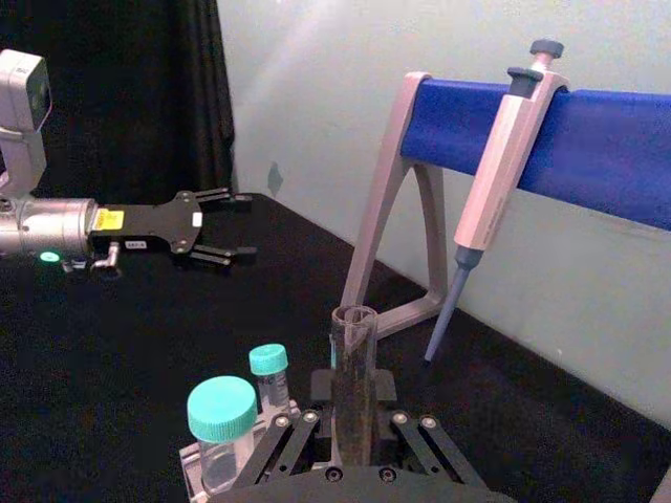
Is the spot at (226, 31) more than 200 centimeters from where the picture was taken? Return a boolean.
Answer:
False
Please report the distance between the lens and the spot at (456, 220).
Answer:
Roughly 49.9 centimeters.
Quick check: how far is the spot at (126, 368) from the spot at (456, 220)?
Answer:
approx 39.6 centimeters
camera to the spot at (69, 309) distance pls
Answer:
Maybe 49.3 centimeters.
